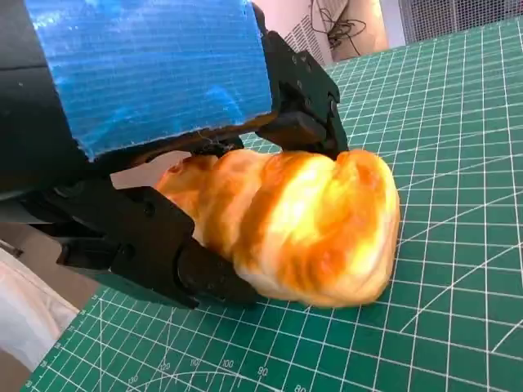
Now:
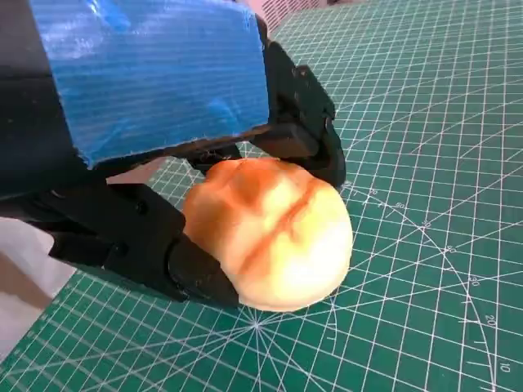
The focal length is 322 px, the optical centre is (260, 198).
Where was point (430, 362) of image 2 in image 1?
out of view
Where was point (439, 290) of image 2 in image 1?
out of view
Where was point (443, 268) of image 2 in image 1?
out of view
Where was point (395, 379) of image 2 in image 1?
out of view
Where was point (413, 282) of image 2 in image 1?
out of view
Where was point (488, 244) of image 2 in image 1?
out of view
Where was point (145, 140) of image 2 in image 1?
on the gripper
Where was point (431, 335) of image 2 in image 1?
out of view
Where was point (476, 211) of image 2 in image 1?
out of view
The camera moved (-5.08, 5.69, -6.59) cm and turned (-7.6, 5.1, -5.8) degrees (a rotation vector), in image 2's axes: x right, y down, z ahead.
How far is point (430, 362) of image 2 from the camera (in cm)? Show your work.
Same point in image 1: out of view, so can't triangulate
Estimated depth ≈ 11.2 cm
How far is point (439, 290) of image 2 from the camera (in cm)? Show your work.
Same point in image 1: out of view, so can't triangulate
Estimated depth ≈ 12.7 cm
